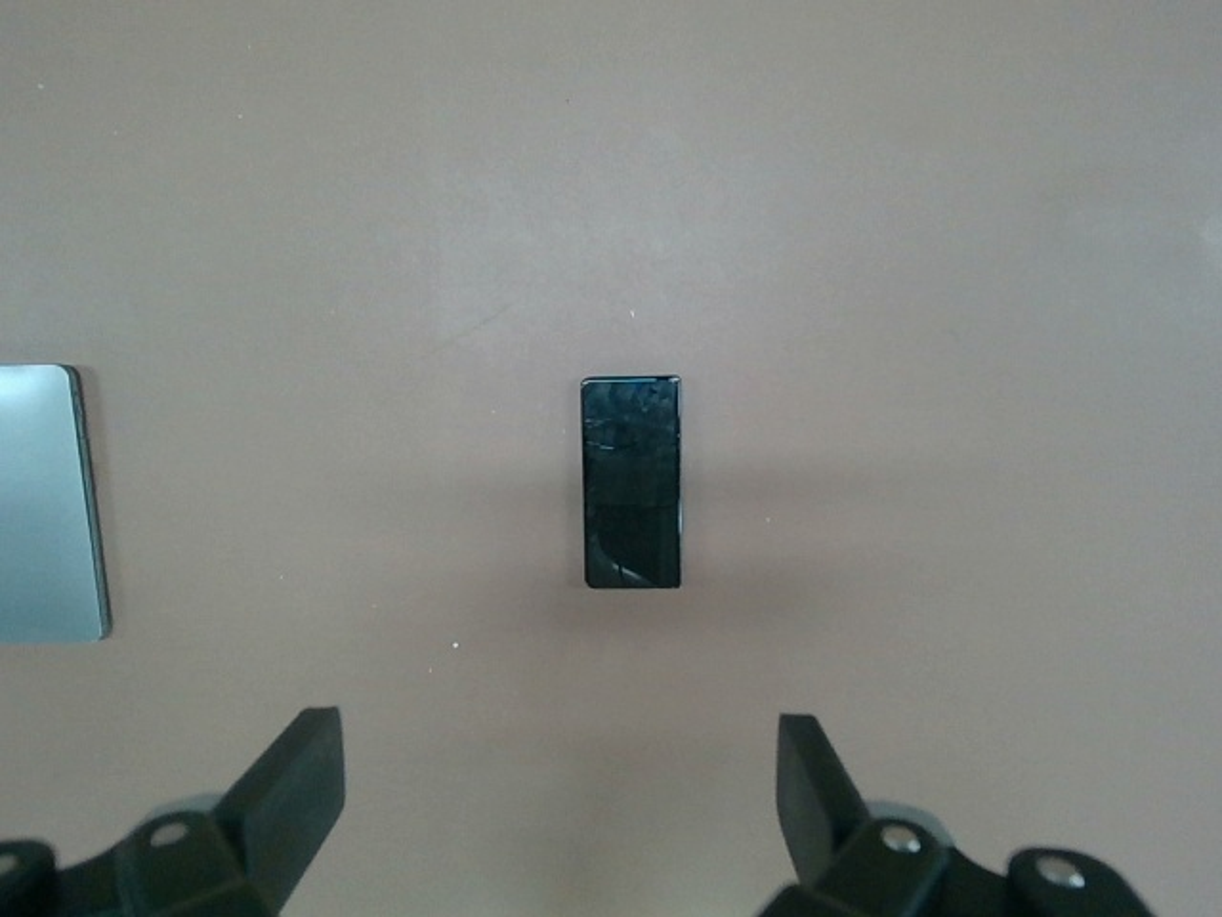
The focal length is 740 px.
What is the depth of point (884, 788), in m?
0.580
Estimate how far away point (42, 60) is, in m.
0.509
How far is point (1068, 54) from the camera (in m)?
0.502
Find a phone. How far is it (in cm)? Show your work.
Position in the image: (632, 482)
Edge pixels: (631, 377), (631, 587)
Span in the image = 587 - 377 = 210 px
Actual span ≈ 15.7 cm
Distance = focal length * actual span / span in the image = 740 * 15.7 / 210 = 55.3 cm
